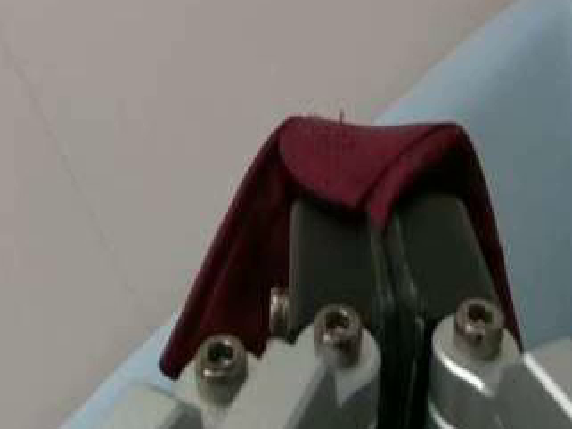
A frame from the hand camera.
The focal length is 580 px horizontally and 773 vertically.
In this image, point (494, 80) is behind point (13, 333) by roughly 12.5 cm.
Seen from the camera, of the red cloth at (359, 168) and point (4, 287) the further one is point (4, 287).
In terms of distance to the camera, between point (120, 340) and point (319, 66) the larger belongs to point (319, 66).
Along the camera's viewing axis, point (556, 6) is 73.4 cm out.
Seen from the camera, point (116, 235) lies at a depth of 61.8 cm.
